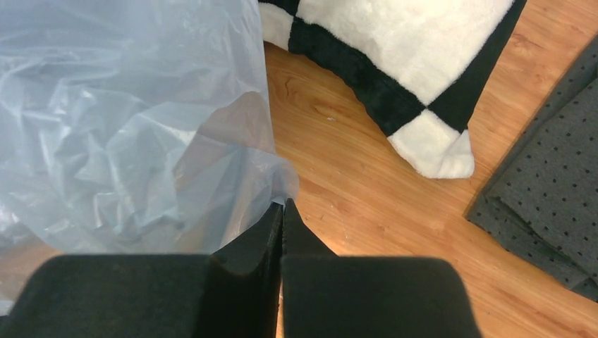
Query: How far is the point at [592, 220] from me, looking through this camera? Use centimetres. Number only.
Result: 33.5
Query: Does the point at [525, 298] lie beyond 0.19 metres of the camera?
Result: yep
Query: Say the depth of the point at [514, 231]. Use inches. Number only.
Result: 13.6
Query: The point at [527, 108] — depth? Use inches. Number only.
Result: 14.7
